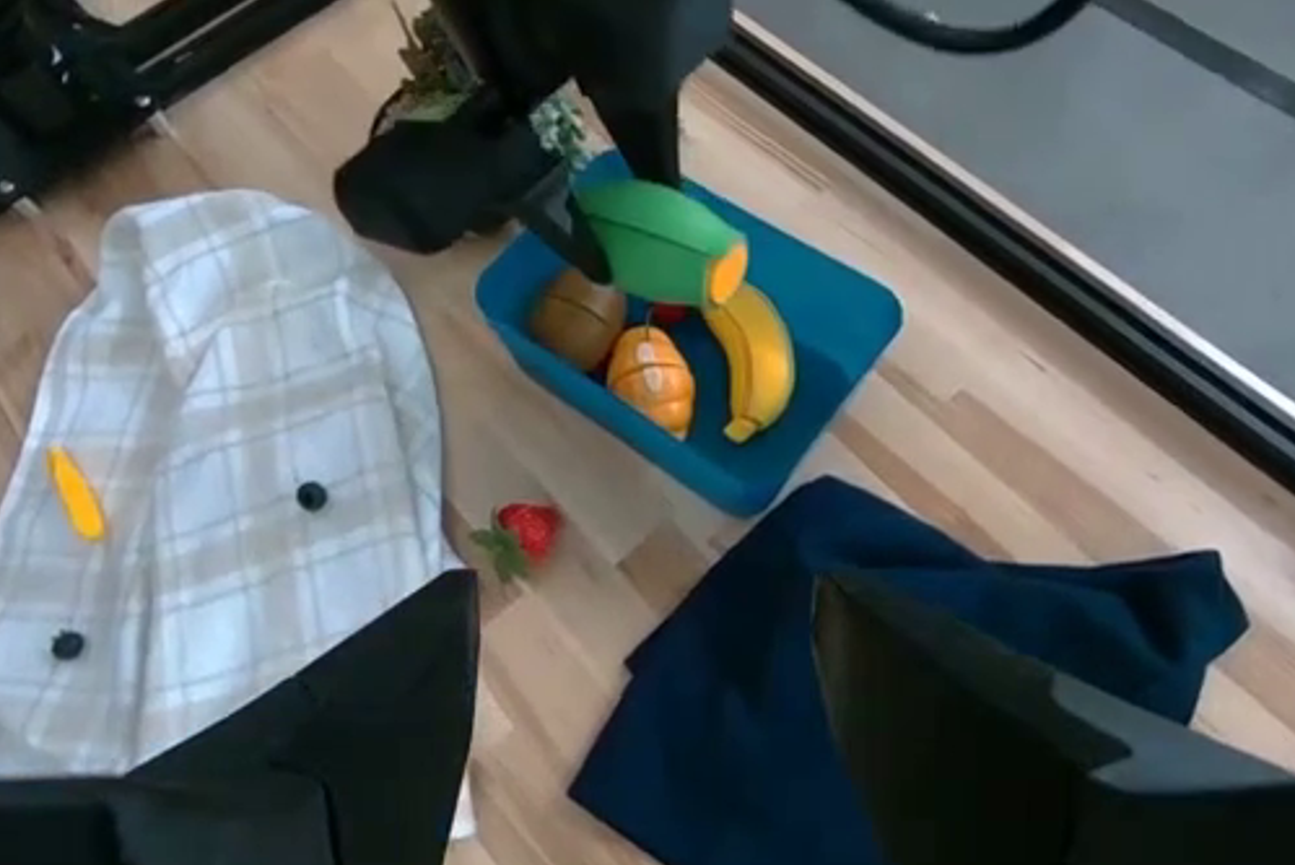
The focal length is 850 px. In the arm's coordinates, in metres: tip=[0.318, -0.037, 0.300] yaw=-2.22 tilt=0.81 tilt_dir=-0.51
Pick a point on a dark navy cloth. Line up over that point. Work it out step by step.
Dark navy cloth: at (712, 780)
Spot straight below the gripper: (698, 782)
Gap right in the image ≈ 0.006 m
Gap up in the image ≈ 0.000 m
Image right, in the arm's axes = (cos(yaw), sin(yaw)) = (cos(-2.22), sin(-2.22)) = (-0.605, -0.797)
Image up, in the arm's axes = (-sin(yaw), cos(yaw)) = (0.797, -0.605)
Move = gap right × image right + gap up × image up = 0.006 × (-0.605, -0.797) + 0.000 × (0.797, -0.605) = (-0.004, -0.005) m
New position = tip + move = (0.318, -0.037) + (-0.004, -0.005) = (0.314, -0.042) m
Distance to move = √((-0.004)² + (-0.005)²) = 0.006 m
Lined up before the move (within 0.02 m)? 0.006 < 0.02, so yes
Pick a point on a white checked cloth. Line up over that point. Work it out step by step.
White checked cloth: at (234, 377)
Spot straight below the gripper: (698, 782)
Gap right in the image ≈ -0.246 m
Gap up in the image ≈ 0.212 m
Image right, in the arm's axes = (cos(yaw), sin(yaw)) = (cos(-2.22), sin(-2.22)) = (-0.605, -0.797)
Image up, in the arm's axes = (-sin(yaw), cos(yaw)) = (0.797, -0.605)
Move = gap right × image right + gap up × image up = -0.246 × (-0.605, -0.797) + 0.212 × (0.797, -0.605) = (0.318, 0.068) m
New position = tip + move = (0.318, -0.037) + (0.318, 0.068) = (0.636, 0.031) m
Distance to move = √(0.318² + 0.068²) = 0.325 m
Lined up before the move (within 0.02 m)? 0.325 ≥ 0.02, so no
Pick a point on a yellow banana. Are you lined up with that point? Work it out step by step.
Yellow banana: at (748, 325)
Spot straight below the gripper: (698, 782)
Gap right in the image ≈ 0.040 m
Gap up in the image ≈ 0.221 m
Image right, in the arm's axes = (cos(yaw), sin(yaw)) = (cos(-2.22), sin(-2.22)) = (-0.605, -0.797)
Image up, in the arm's axes = (-sin(yaw), cos(yaw)) = (0.797, -0.605)
Move = gap right × image right + gap up × image up = 0.040 × (-0.605, -0.797) + 0.221 × (0.797, -0.605) = (0.152, -0.166) m
New position = tip + move = (0.318, -0.037) + (0.152, -0.166) = (0.470, -0.203) m
Distance to move = √(0.152² + (-0.166)²) = 0.225 m
Lined up (within 0.02 m)? 0.225 ≥ 0.02, so no
